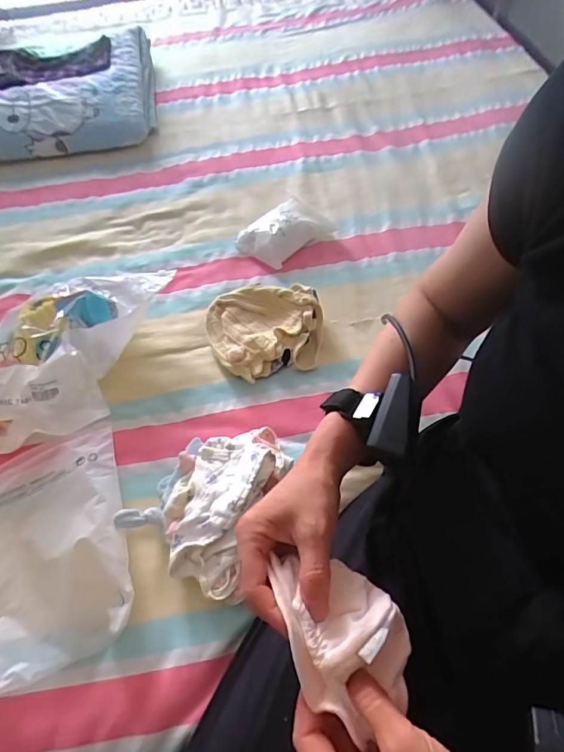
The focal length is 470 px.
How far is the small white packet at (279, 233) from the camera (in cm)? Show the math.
Edges: (246, 256), (318, 212)
Physical size ≈ 14.2 cm
Size in pixels = √((318 − 246)² + (256 − 212)²) = 84 px
Depth = focal length × physical size ÷ size in pixels = 470 × 14.2 ÷ 84 = 79.5 cm
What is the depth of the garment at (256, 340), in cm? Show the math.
Edges: (204, 324), (323, 324)
Physical size ≈ 17.0 cm
Size in pixels = 323 − 204 = 119 px
Depth = focal length × physical size ÷ size in pixels = 470 × 17.0 ÷ 119 = 67.1 cm
